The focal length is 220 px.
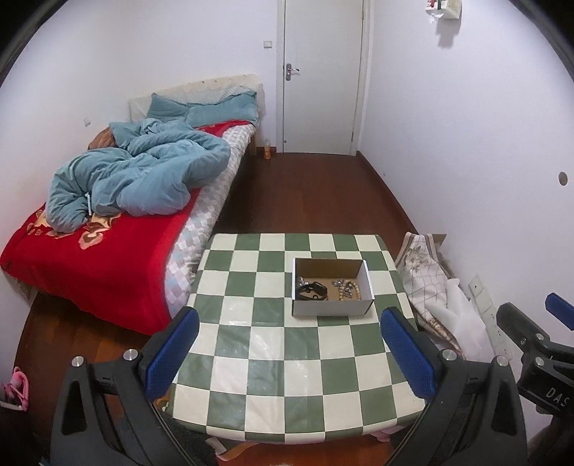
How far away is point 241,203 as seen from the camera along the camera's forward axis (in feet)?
5.291

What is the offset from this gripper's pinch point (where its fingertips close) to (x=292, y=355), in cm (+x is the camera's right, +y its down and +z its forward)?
(0.8, 20.1, 29.1)

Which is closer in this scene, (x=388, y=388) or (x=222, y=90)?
(x=388, y=388)

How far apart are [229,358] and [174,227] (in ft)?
1.465

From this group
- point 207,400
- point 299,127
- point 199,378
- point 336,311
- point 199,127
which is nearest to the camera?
point 207,400

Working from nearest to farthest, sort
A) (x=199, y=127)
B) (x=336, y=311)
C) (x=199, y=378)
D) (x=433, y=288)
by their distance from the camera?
(x=199, y=378) → (x=336, y=311) → (x=433, y=288) → (x=199, y=127)

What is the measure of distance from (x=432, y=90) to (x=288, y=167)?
4.971 feet

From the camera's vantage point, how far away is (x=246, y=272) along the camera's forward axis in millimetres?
582

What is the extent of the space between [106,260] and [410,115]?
6.121ft

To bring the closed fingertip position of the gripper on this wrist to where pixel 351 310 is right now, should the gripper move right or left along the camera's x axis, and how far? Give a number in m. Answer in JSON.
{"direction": "right", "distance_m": 0.145}

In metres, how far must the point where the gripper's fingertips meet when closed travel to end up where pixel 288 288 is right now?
0.425

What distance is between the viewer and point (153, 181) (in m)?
0.609

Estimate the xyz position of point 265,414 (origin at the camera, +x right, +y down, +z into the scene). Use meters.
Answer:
(-0.044, 0.327, 0.323)

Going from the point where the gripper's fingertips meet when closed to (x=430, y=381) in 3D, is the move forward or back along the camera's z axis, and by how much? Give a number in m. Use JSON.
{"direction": "back", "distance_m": 0.074}

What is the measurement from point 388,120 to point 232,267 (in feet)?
5.877

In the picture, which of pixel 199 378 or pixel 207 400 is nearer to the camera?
pixel 207 400

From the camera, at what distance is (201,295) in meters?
0.519

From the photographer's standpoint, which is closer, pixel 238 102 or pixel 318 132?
pixel 238 102

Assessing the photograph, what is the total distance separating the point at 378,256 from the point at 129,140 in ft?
5.071

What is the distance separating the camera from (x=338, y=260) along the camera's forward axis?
53.1 cm

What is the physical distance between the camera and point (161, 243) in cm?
57.5

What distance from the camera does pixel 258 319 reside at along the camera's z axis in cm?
48.0

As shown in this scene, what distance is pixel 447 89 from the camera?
750 millimetres

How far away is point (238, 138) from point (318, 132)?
46.04 inches

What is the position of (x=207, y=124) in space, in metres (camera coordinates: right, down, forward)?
(-0.732, -1.071, 1.686)

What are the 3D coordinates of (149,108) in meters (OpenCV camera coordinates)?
(-1.547, -1.494, 1.732)

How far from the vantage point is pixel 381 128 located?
169.4 cm
